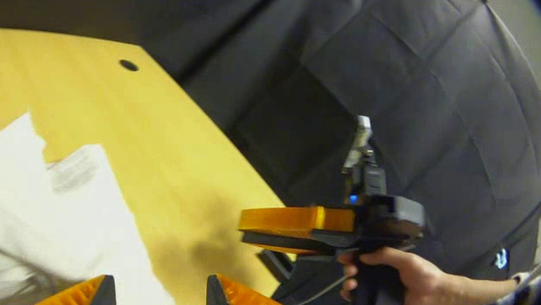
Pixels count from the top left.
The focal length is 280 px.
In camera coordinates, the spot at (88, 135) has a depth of 10 inches.
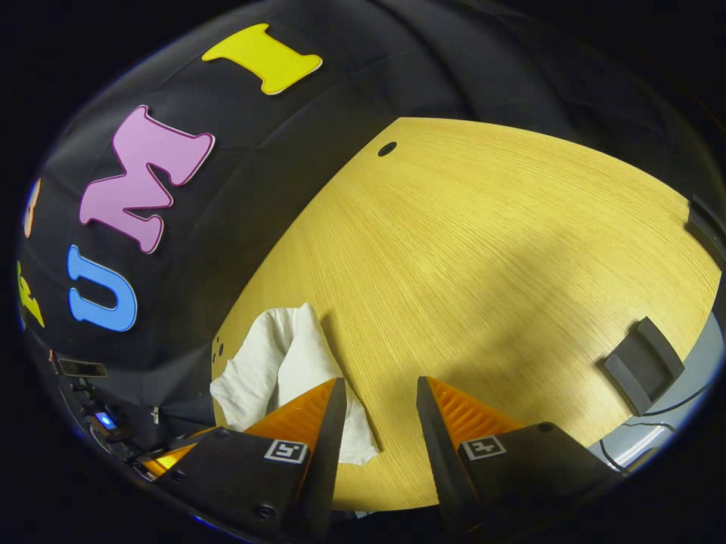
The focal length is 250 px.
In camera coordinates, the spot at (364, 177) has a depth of 20 inches.
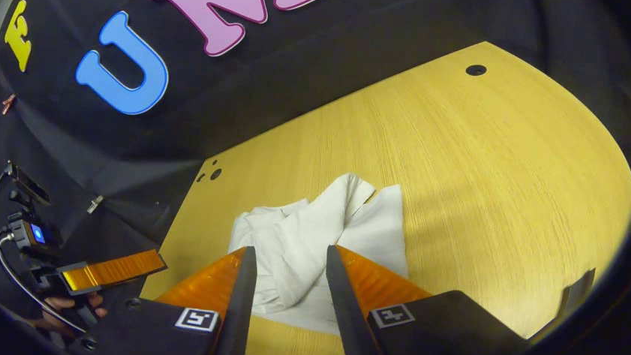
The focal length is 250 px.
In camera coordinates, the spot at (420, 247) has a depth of 12 inches.
